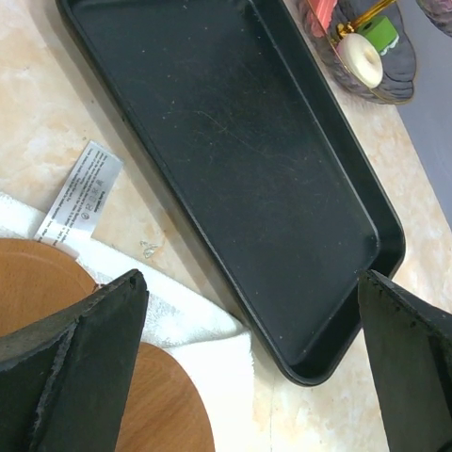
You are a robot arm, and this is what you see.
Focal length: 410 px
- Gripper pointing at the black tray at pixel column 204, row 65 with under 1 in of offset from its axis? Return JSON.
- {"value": false}
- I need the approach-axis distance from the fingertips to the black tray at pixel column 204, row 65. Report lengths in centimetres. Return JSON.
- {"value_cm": 24.9}
